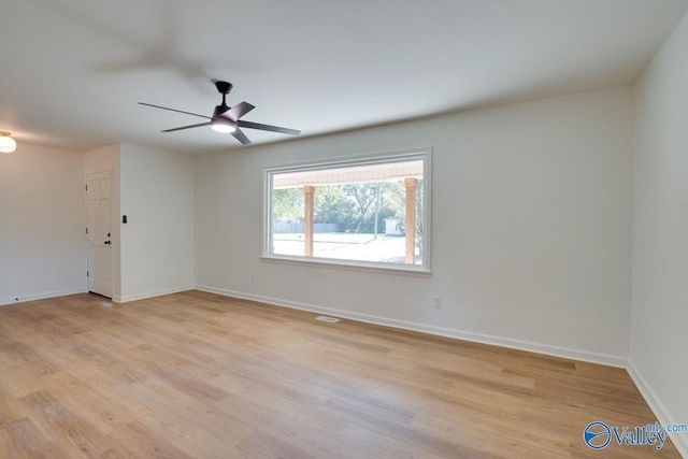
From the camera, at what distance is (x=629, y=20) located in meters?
1.99

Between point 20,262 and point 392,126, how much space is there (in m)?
6.19

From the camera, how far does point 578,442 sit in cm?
196

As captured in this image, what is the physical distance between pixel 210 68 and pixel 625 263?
3.96 m

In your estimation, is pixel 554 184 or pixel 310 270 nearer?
pixel 554 184

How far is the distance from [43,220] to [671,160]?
792cm

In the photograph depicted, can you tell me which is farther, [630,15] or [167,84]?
[167,84]

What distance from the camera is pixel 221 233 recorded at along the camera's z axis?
580cm

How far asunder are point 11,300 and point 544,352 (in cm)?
747

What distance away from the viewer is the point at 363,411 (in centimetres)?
228

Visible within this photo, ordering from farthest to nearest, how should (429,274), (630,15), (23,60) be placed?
1. (429,274)
2. (23,60)
3. (630,15)

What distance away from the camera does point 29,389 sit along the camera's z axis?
252cm

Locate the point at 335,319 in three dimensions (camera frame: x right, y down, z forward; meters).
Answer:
(-0.11, 1.22, 4.34)

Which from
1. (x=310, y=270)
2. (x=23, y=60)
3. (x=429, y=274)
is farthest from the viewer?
(x=310, y=270)

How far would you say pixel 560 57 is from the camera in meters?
2.41

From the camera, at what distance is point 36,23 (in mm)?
2027

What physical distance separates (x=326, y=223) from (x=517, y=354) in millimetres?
2963

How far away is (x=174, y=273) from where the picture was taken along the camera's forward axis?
5910 mm

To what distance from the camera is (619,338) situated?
9.57 ft

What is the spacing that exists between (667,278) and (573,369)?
118cm

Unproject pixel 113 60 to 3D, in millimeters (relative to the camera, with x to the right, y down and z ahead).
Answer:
(-1788, -1309, 2502)

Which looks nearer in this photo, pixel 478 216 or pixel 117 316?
pixel 478 216

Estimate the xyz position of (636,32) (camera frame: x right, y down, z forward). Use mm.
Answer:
(1911, -1284, 2105)
